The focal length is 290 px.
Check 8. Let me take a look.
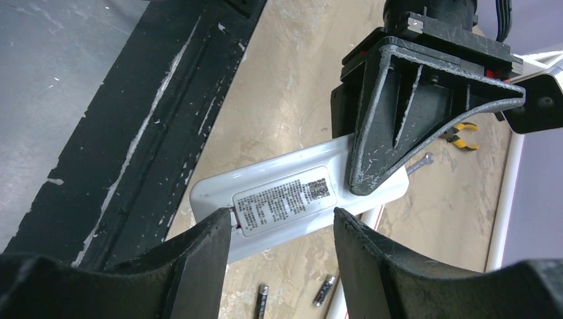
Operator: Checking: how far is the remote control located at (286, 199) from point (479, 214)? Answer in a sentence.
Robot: A straight line from the remote control located at (286, 199) to point (479, 214) would be 0.600m long.
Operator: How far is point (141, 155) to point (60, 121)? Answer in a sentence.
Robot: Point (141, 155) and point (60, 121) sit about 0.069m from each other.
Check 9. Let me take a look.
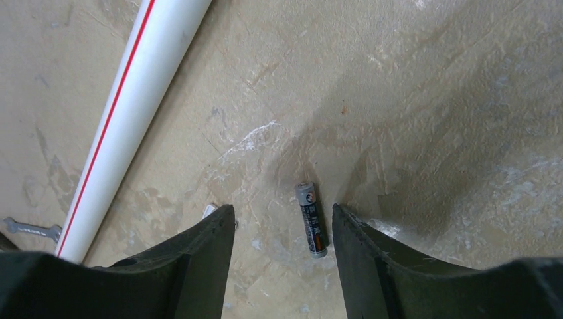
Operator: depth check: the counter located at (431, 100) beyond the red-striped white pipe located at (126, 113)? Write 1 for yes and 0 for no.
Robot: 0
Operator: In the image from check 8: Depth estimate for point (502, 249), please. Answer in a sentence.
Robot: The camera sees point (502, 249) at a depth of 0.598m.
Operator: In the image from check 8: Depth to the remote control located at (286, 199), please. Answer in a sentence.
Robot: The range from the camera to the remote control located at (286, 199) is 0.161m.
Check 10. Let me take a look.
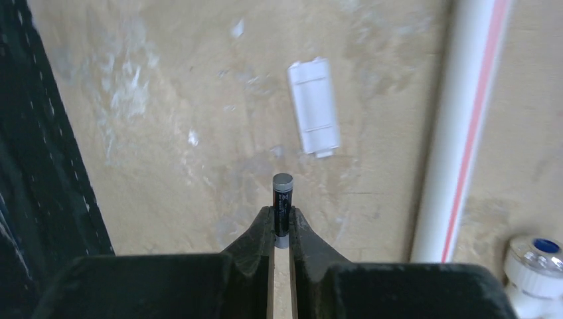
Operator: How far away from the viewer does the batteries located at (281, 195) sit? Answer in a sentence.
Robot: From where the picture was taken, the batteries located at (281, 195) are about 0.128m away.
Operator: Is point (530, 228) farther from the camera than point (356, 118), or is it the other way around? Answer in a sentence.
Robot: Of the pair point (530, 228) and point (356, 118), the one farther out is point (530, 228).
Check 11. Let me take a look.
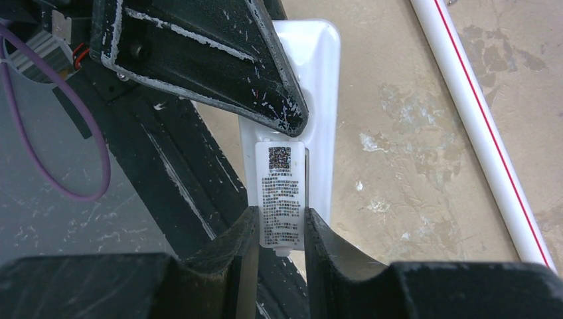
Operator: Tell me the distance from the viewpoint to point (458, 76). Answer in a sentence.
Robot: Point (458, 76) has a depth from the camera of 0.277m.
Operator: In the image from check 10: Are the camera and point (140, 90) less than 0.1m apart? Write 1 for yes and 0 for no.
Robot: 0
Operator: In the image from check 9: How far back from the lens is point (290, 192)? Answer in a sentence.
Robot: Seen from the camera, point (290, 192) lies at a depth of 0.161m.
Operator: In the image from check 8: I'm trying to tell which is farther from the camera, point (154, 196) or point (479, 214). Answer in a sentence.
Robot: Seen from the camera, of point (154, 196) and point (479, 214) the further one is point (479, 214).
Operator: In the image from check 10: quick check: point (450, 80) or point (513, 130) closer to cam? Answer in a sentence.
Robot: Checking point (450, 80) against point (513, 130), the one with less depth is point (450, 80).
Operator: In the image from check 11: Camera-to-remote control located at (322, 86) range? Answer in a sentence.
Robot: The z-distance from the camera to the remote control located at (322, 86) is 0.128m.
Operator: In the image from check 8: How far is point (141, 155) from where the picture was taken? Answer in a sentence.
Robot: Point (141, 155) has a depth from the camera of 0.279m.
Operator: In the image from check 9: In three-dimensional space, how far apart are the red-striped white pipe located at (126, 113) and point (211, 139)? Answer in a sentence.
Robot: Going straight from the red-striped white pipe located at (126, 113) to point (211, 139) covers 0.048m.
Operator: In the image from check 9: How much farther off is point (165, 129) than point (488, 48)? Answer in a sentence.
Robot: Point (165, 129) is more remote from the camera than point (488, 48) by 0.083m.
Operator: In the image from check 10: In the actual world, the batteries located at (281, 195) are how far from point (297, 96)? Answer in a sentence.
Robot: As the crow flies, the batteries located at (281, 195) to point (297, 96) is 0.074m.
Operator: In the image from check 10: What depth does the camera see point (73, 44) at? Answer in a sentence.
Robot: The depth of point (73, 44) is 0.160m.
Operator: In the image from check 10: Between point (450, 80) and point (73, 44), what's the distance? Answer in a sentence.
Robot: The Euclidean distance from point (450, 80) to point (73, 44) measures 0.215m.
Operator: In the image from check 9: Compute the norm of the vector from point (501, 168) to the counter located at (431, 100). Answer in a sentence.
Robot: Measured in 3D, the distance from point (501, 168) to the counter located at (431, 100) is 0.039m.
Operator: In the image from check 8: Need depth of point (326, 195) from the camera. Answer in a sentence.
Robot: The z-distance from the camera to point (326, 195) is 0.166m.
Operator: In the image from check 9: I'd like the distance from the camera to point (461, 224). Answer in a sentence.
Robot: The distance between the lens and point (461, 224) is 0.128m.
